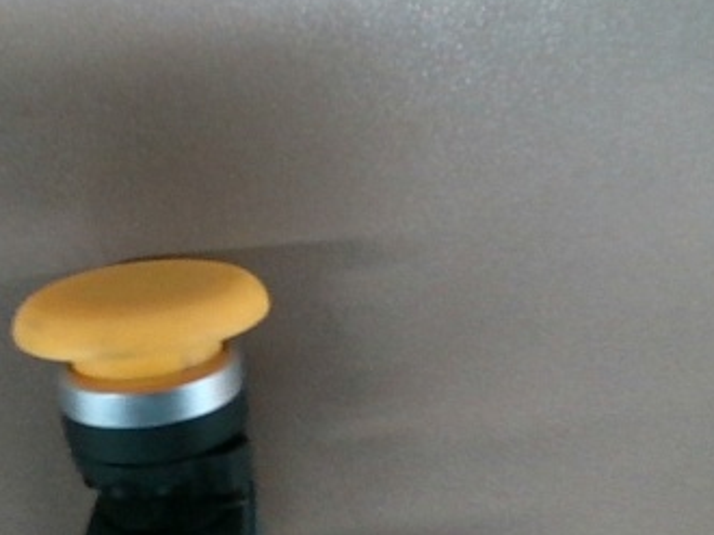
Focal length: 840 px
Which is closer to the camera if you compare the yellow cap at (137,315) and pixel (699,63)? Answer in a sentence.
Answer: Between pixel (699,63) and the yellow cap at (137,315), the nearer to the camera turns out to be the yellow cap at (137,315).
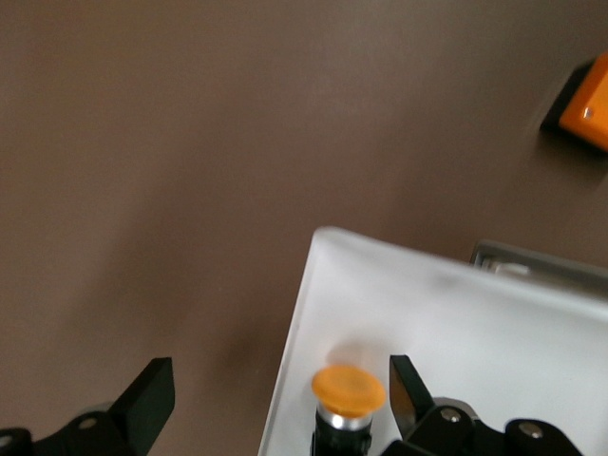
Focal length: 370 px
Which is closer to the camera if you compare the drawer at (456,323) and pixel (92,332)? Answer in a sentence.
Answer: Between pixel (92,332) and the drawer at (456,323), the nearer to the camera turns out to be the drawer at (456,323).
